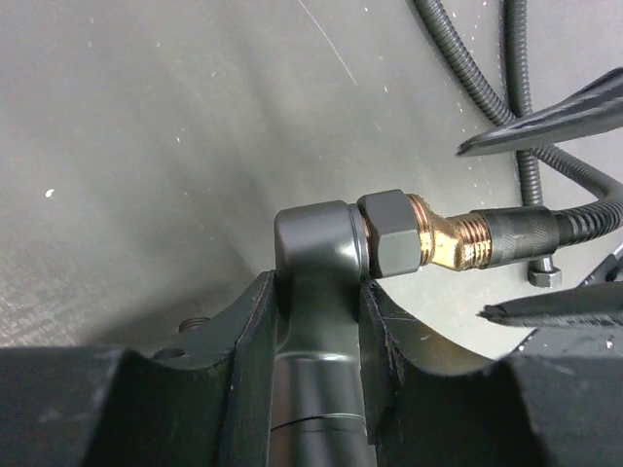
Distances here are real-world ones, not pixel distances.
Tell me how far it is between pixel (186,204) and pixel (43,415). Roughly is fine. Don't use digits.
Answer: One hundred seventy-four millimetres
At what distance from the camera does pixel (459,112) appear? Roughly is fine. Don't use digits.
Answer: Two hundred seventy-two millimetres
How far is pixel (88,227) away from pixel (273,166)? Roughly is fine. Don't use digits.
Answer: Ninety-nine millimetres
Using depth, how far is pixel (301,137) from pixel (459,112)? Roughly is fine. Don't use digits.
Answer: One hundred twenty-seven millimetres
